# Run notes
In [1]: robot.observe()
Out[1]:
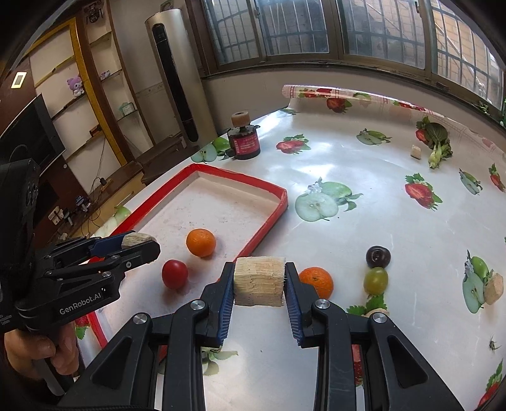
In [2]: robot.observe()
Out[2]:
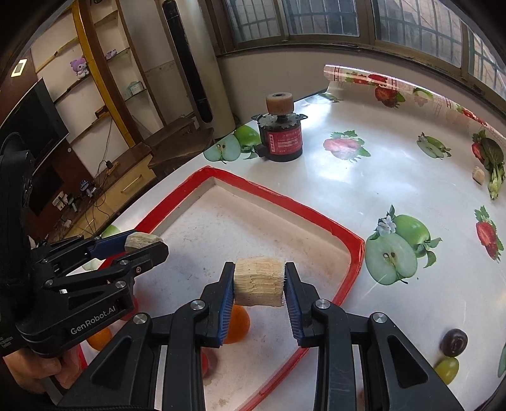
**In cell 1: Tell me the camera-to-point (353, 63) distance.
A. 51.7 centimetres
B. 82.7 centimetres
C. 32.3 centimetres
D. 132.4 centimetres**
B. 82.7 centimetres

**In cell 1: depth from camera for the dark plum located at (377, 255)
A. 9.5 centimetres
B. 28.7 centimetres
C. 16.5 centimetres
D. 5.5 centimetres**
C. 16.5 centimetres

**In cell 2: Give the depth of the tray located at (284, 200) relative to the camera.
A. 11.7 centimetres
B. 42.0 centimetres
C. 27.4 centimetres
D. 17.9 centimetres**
D. 17.9 centimetres

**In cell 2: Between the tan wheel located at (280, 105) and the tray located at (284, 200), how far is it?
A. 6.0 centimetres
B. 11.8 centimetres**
B. 11.8 centimetres

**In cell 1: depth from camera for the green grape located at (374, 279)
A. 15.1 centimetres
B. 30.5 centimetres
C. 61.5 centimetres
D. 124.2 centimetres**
A. 15.1 centimetres

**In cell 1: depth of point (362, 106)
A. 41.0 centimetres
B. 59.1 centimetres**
A. 41.0 centimetres

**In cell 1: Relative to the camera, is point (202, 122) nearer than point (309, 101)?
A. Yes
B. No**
B. No

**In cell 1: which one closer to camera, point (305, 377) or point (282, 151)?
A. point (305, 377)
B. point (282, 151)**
A. point (305, 377)

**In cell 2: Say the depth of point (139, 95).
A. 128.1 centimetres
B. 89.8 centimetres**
A. 128.1 centimetres

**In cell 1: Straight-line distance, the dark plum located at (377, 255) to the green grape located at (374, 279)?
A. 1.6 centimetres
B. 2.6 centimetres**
B. 2.6 centimetres

